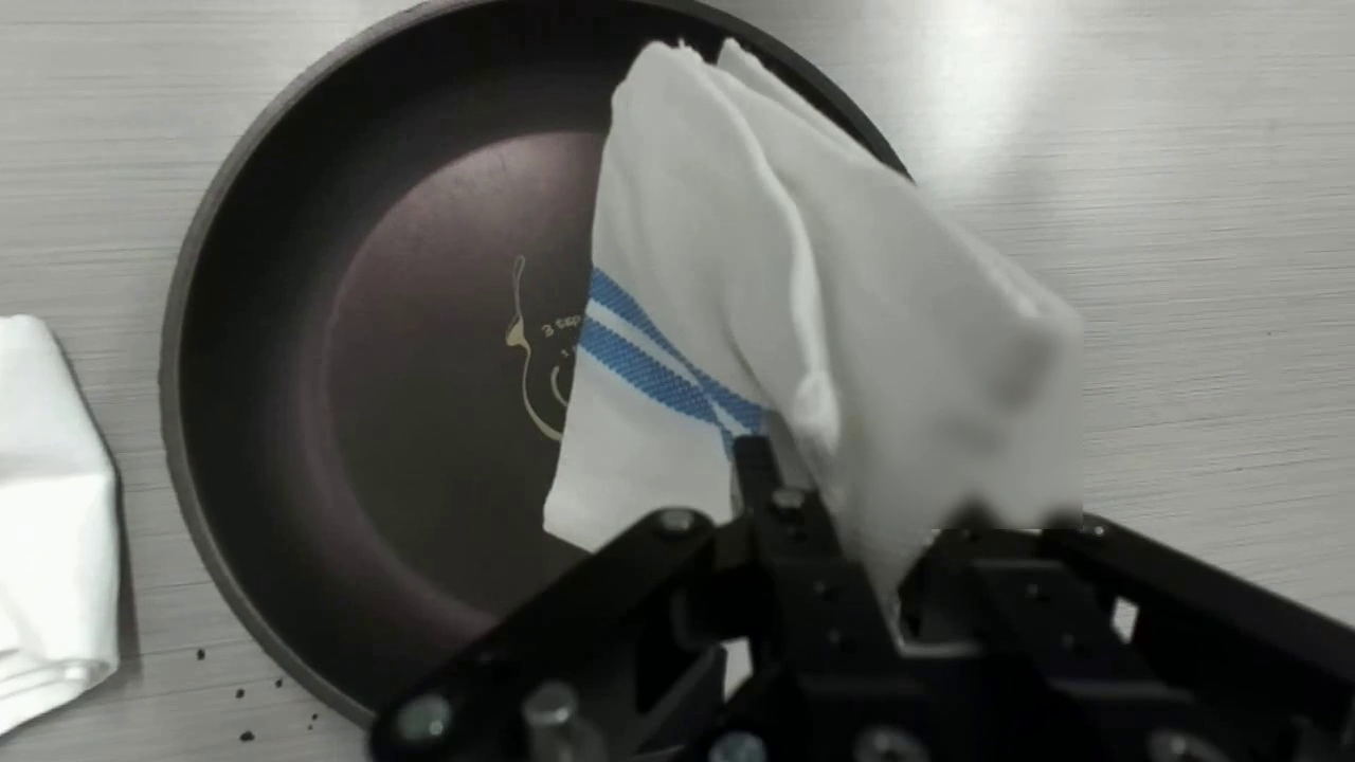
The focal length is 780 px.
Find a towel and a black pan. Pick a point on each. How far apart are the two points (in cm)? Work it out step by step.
Towel: at (58, 530), depth ≈ 30.4 cm
Black pan: at (383, 260), depth ≈ 35.1 cm
Gap across the image ≈ 15.7 cm
Depth gap = 35.1 − 30.4 = 4.7 cm
Total distance = √(gap across the image² + depth gap²) = √(15.7² + 4.7²) = 16.4 cm
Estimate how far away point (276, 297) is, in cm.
33.1
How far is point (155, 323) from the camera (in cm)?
33.8
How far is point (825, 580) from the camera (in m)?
0.100
